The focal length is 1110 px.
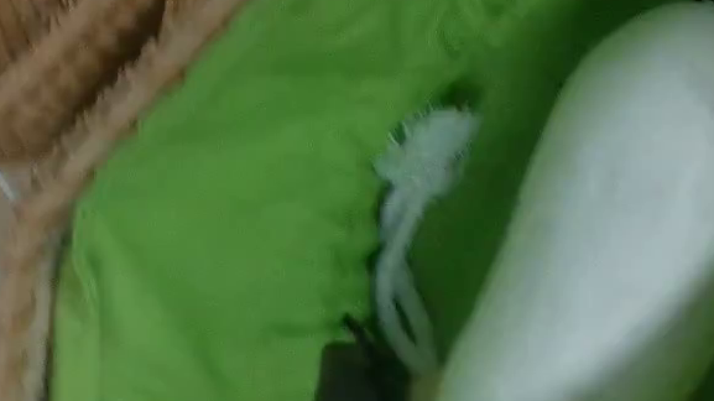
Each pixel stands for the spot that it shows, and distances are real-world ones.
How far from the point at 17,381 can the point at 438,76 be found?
0.112 m

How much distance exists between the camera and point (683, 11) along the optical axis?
224mm

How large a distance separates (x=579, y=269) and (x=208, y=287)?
79mm

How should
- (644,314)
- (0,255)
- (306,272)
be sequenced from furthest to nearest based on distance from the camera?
(0,255) → (306,272) → (644,314)

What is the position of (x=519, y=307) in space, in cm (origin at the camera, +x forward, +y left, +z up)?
(21.7, -3.1, -2.0)

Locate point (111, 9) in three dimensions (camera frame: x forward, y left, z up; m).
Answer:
(0.229, 0.051, 0.040)

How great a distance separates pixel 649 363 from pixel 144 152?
10.1 centimetres

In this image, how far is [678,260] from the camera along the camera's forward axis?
20.7 centimetres

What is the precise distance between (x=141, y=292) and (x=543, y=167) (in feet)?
0.281

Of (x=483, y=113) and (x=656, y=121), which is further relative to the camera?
(x=483, y=113)

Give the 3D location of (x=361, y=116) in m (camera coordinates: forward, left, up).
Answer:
(0.248, -0.001, 0.019)

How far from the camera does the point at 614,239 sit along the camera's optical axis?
21.1 cm

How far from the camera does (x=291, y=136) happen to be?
23.6 cm

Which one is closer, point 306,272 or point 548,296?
point 548,296

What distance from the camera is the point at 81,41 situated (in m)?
0.236

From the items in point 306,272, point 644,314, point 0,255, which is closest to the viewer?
point 644,314

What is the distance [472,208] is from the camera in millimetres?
270

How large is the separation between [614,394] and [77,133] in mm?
112

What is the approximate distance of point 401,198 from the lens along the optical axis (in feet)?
0.878

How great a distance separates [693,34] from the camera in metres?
0.218

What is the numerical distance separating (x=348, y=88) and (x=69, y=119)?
6.6 cm

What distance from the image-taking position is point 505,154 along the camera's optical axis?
0.263 m

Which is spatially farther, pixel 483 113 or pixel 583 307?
pixel 483 113
